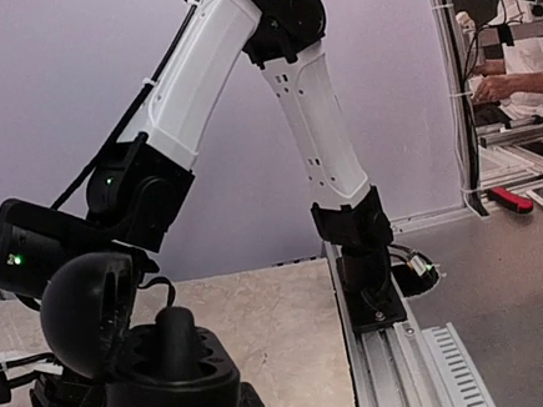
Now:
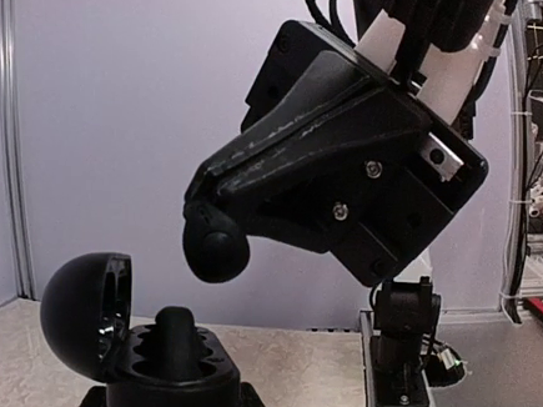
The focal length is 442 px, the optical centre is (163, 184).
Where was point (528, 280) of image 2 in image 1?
[488, 171]
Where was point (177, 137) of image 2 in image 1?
[100, 105]
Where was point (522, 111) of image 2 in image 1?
[443, 4]
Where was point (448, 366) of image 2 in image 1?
[420, 272]
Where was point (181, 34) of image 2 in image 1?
[81, 2]
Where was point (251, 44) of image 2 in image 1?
out of view
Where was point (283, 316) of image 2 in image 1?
[247, 257]
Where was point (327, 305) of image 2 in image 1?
[287, 237]
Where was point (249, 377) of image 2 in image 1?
[220, 326]
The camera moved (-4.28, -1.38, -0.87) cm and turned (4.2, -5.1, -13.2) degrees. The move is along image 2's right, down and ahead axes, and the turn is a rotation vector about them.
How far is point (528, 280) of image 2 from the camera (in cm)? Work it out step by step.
In image 1: (488, 171)
Lens distortion: too large to triangulate
Estimated depth ≈ 72.1 cm
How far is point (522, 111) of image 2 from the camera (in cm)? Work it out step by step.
In image 1: (443, 4)
Lens distortion: too large to triangulate
Estimated depth ≈ 56.7 cm
